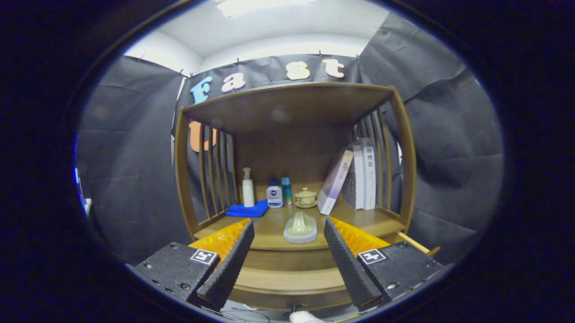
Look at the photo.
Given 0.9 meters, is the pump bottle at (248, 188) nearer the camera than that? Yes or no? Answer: Yes.
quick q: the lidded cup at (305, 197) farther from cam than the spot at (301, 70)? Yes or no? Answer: No.
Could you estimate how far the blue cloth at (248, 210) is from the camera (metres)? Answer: 0.470
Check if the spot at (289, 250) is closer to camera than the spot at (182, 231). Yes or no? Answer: Yes.
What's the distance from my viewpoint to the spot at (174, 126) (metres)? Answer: 0.951
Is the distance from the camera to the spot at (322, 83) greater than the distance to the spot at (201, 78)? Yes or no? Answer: No.
